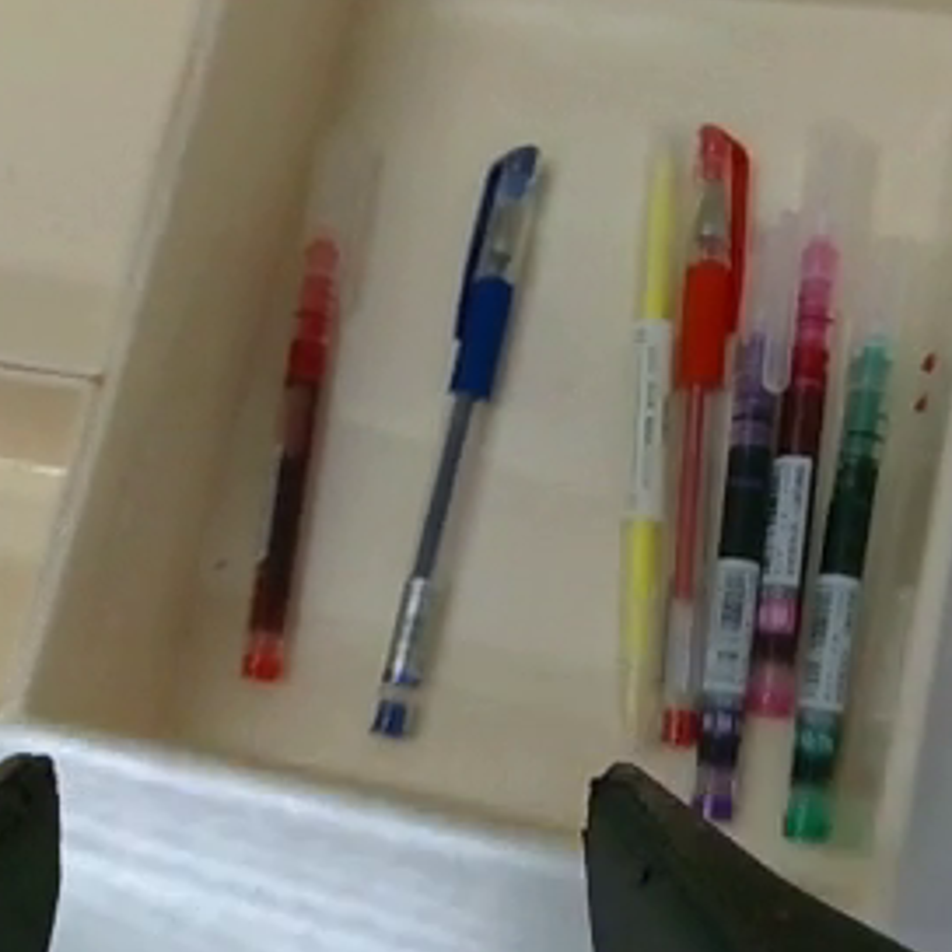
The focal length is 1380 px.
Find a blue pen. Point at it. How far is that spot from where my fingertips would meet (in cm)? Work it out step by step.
Where the fingertips would meet: at (316, 793), depth ≈ 14.9 cm
Blue pen: at (505, 204), depth ≈ 33.8 cm
Ahead = object depth - fingertip depth = 33.8 - 14.9 = 18.9 cm
Right of the fingertips ≈ 3.9 cm
Down from the fingertips ≈ -12.0 cm
Distance = √(ahead² + right² + down²) = √(18.9² + 3.9² + (-12.0)²) = 22.7 cm
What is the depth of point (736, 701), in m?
0.30
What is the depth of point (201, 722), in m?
0.34
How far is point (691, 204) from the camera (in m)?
0.33
